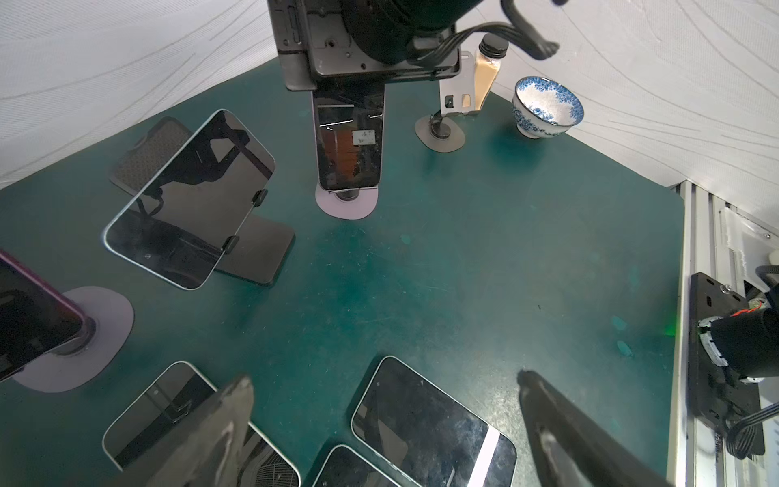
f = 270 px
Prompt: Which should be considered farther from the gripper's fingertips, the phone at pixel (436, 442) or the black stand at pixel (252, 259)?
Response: The black stand

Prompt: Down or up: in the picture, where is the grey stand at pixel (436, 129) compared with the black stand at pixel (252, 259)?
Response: Up

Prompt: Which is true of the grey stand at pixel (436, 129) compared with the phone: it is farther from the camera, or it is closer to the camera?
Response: Farther

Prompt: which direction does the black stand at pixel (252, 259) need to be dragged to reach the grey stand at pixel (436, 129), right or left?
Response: Right

